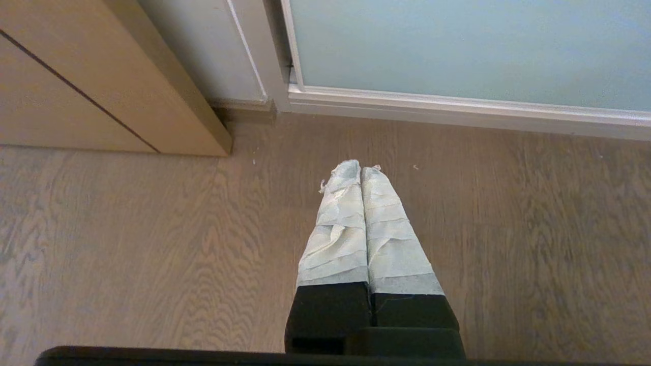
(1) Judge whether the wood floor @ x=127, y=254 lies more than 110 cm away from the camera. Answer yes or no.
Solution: no
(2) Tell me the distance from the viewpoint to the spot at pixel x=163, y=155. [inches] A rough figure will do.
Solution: 29 in
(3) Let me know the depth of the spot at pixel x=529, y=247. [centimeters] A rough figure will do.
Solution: 68 cm
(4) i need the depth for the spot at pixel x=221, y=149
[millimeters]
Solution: 692 mm
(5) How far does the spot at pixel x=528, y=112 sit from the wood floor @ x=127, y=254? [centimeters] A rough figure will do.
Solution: 88 cm
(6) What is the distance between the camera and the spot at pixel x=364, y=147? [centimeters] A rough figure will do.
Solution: 75 cm
